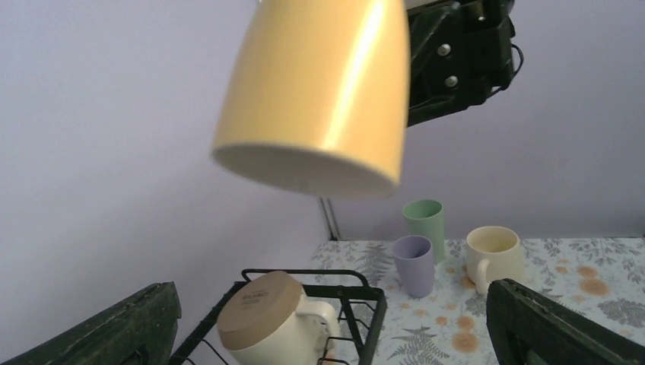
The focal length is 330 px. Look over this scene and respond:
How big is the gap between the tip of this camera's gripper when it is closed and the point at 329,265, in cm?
76.1

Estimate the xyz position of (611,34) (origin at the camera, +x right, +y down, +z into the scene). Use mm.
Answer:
(515, -263, 583)

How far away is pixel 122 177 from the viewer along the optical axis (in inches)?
17.48

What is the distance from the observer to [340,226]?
975 millimetres

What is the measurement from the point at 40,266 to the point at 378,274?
59.8cm

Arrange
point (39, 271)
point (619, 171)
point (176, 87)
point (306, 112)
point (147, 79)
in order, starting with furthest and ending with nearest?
point (619, 171)
point (176, 87)
point (147, 79)
point (39, 271)
point (306, 112)

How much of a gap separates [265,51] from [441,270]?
69.0 cm

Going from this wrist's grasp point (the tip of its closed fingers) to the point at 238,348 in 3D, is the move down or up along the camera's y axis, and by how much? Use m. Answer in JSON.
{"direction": "down", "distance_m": 0.116}

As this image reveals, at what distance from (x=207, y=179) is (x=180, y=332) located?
0.815 feet

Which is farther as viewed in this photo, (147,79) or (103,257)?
(147,79)

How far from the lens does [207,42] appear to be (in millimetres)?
603

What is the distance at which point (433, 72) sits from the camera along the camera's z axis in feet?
0.681

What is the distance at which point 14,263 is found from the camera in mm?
338

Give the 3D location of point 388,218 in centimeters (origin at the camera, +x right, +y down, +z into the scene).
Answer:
(17.7, 10.2, 90.5)

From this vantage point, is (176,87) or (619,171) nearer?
(176,87)

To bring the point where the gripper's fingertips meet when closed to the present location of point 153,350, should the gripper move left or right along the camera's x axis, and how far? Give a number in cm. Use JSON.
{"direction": "left", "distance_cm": 4.6}

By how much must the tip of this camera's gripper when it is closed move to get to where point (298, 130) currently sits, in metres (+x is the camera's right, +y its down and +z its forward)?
(-0.010, -0.051, 0.013)

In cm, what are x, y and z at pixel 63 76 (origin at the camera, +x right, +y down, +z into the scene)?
(-31.2, -12.6, 39.0)

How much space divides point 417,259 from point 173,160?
0.456m

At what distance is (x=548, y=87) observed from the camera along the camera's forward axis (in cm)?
64.9

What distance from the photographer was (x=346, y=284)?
2.469 ft

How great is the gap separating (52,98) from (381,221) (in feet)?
2.455

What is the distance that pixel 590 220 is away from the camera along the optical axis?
72.2 centimetres

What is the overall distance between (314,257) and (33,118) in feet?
2.177

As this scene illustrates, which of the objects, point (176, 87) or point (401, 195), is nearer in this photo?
point (176, 87)

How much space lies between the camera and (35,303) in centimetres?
35.0

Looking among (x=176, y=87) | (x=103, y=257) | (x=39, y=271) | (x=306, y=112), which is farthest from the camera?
(x=176, y=87)
